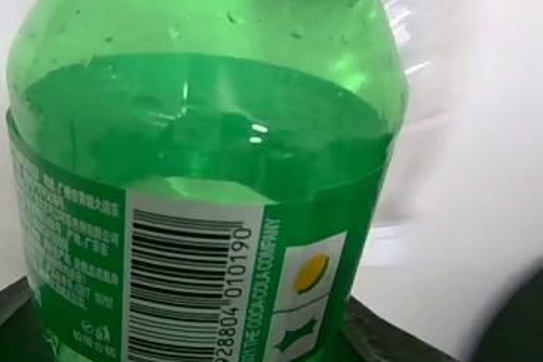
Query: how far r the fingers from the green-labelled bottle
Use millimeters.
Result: About 91 mm
